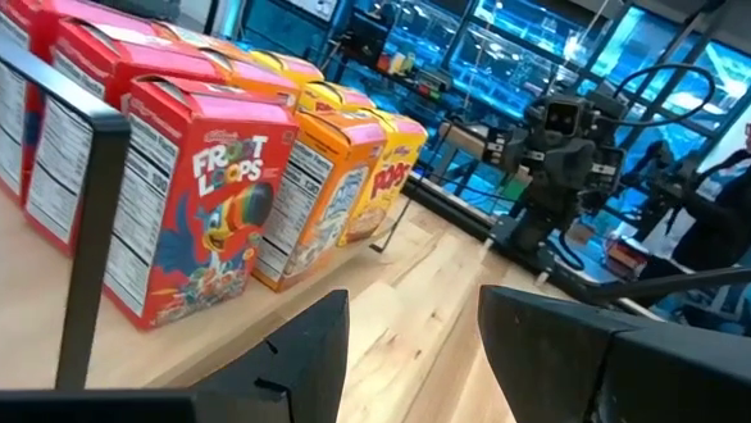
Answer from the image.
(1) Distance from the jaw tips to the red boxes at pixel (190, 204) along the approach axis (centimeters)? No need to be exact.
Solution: 8 cm
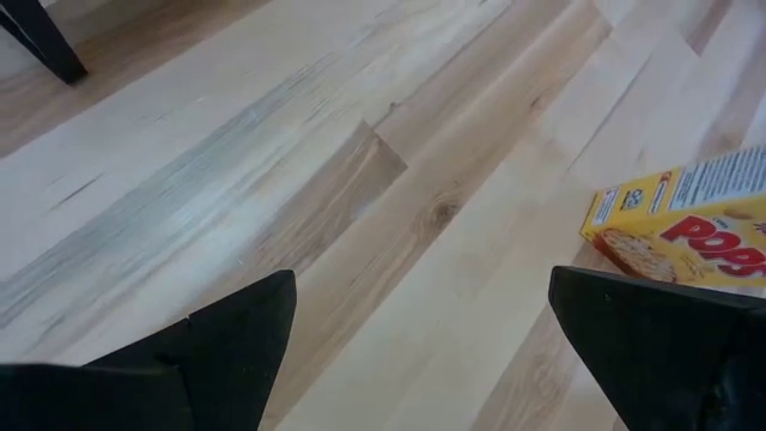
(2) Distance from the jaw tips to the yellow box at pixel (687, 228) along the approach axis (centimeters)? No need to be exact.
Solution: 11 cm
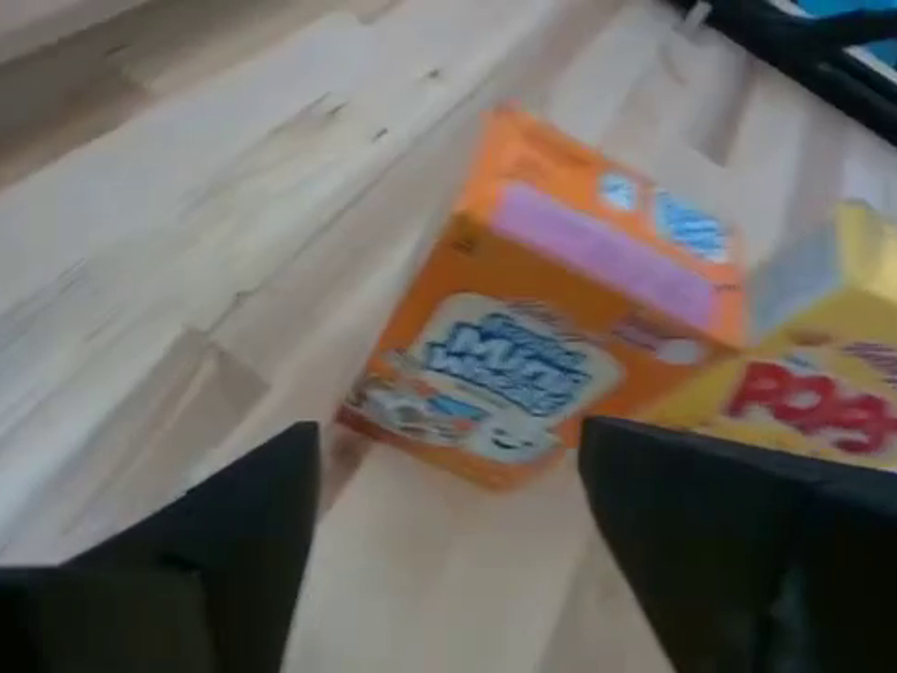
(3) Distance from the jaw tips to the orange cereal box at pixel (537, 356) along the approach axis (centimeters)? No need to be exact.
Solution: 6 cm
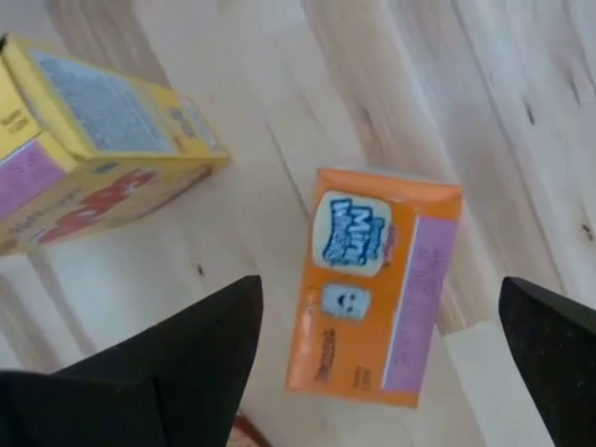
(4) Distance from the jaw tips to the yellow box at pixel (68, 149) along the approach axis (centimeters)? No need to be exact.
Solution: 2 cm
